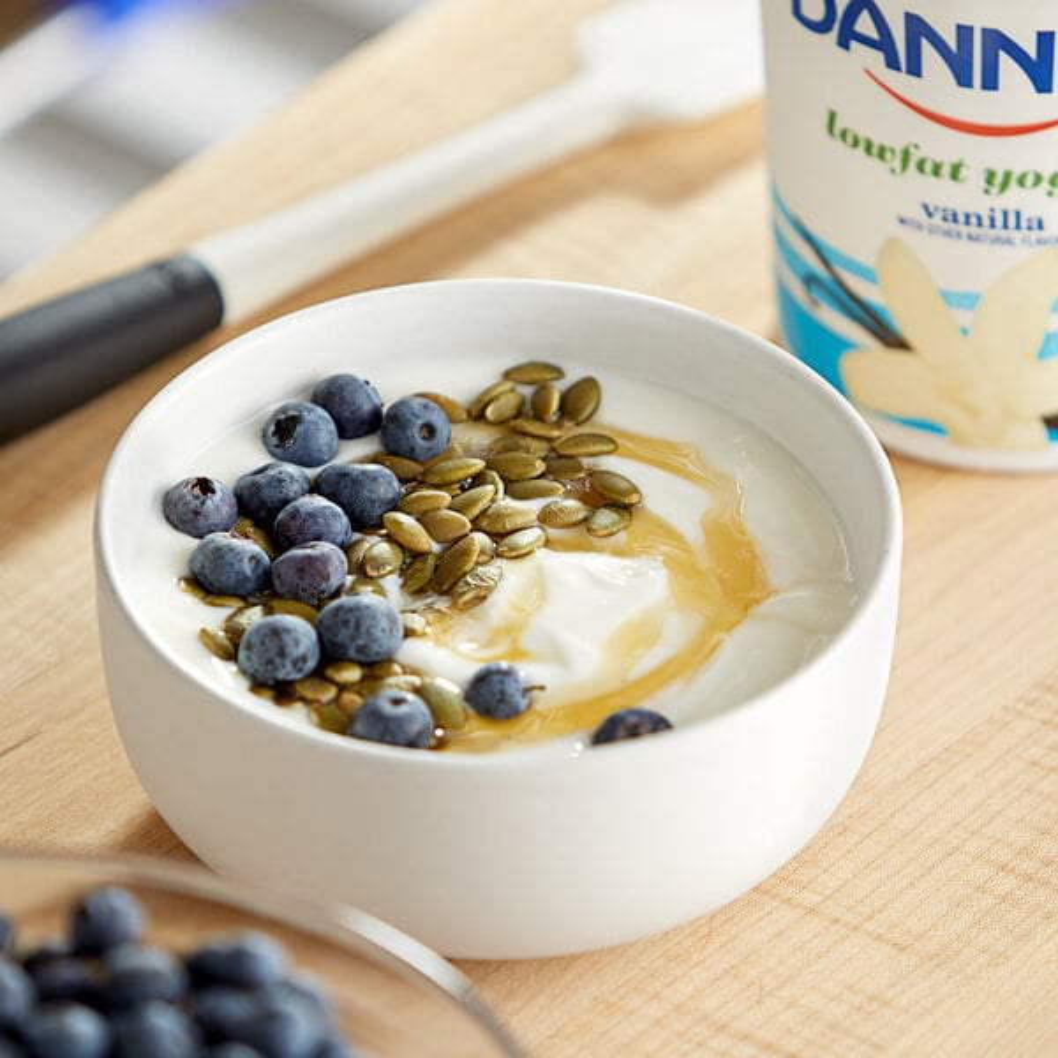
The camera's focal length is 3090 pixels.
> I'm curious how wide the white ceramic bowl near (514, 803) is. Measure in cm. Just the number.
12.6
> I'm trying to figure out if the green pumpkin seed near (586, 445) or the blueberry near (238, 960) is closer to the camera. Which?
blueberry
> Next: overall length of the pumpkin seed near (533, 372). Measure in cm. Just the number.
1.2
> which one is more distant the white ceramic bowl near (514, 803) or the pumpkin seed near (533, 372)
pumpkin seed
